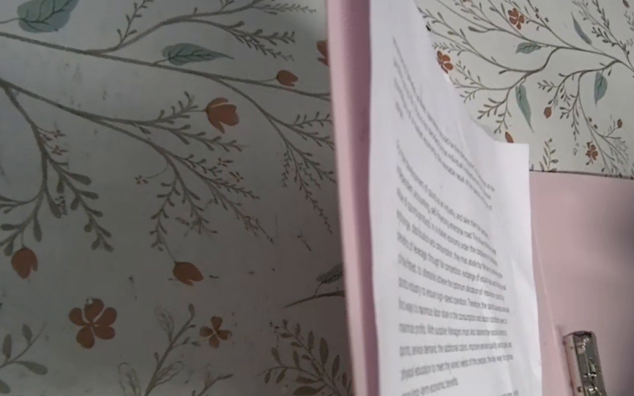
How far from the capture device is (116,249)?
0.685 ft

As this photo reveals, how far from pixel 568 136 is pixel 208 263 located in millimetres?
276

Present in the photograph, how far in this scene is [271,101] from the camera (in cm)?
26.2

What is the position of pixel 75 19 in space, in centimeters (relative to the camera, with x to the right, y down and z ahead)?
(-10.0, -6.7, 23.8)

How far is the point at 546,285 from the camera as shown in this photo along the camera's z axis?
0.295 m

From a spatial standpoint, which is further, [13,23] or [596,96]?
[596,96]

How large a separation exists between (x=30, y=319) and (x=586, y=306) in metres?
0.306

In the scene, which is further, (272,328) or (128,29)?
(128,29)

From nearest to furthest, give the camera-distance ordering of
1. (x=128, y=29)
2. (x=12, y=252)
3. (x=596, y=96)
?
(x=12, y=252), (x=128, y=29), (x=596, y=96)

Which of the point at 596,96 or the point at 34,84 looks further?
the point at 596,96

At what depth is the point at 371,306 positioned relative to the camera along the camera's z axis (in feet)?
0.304

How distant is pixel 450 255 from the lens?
0.472 feet

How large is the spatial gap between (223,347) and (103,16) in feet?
0.474

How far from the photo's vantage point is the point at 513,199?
25.1 centimetres

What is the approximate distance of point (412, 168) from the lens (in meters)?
0.127

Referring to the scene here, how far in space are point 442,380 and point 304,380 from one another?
0.111 meters

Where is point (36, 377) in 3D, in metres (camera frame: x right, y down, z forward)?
(-0.100, 0.061, 0.183)

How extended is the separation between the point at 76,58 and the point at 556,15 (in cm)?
33.9

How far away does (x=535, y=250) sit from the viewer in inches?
11.82

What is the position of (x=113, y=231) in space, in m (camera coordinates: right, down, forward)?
(-0.081, 0.015, 0.211)

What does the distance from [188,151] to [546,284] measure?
0.727 feet

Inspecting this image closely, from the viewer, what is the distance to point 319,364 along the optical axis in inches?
8.73

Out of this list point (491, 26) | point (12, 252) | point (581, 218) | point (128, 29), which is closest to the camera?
point (12, 252)
